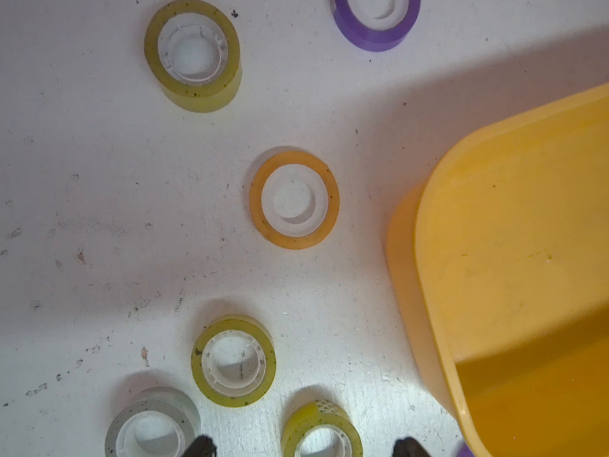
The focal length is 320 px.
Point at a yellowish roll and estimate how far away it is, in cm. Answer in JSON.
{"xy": [231, 353], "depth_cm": 19.6}
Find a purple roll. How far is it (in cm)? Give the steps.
Position in the image: (389, 26)
Opposite edges: (335, 20), (415, 20)
Size in pixels = 415 - 335 = 80 px
Actual size ≈ 4.9 cm
Distance from the camera = focal length × actual size / size in pixels = 320 × 4.9 / 80 = 19.6 cm
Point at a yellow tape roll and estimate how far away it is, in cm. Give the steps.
Position in the image: (190, 40)
Opposite edges: (147, 59), (239, 52)
Size in pixels = √((239 - 147)² + (59 - 52)²) = 92 px
Actual size ≈ 4.8 cm
Distance from the camera = focal length × actual size / size in pixels = 320 × 4.8 / 92 = 16.7 cm
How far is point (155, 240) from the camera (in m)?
0.187
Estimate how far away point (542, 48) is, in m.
0.216
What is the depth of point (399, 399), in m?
0.211
